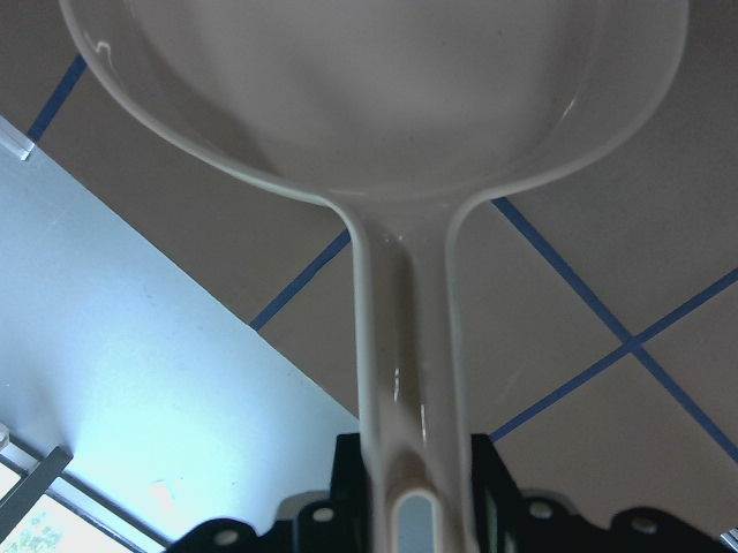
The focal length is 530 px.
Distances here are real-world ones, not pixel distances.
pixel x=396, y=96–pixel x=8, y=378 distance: 64.6 inches.
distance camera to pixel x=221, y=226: 17.6 inches.
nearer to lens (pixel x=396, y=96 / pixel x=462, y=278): Pixel x=396, y=96.
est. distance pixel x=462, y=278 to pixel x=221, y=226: 8.1 inches.
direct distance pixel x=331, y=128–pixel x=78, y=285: 51.8 inches.
